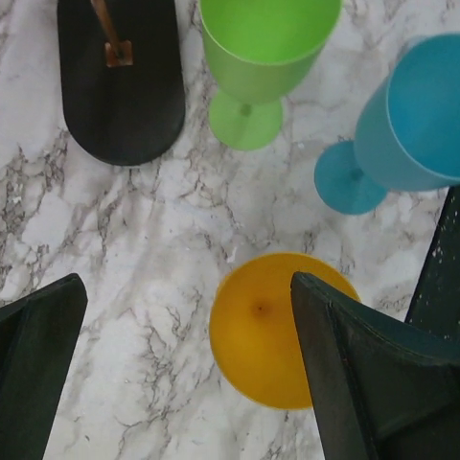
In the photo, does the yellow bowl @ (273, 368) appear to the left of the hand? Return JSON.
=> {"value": false}
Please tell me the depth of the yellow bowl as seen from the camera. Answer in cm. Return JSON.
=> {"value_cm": 22.5}
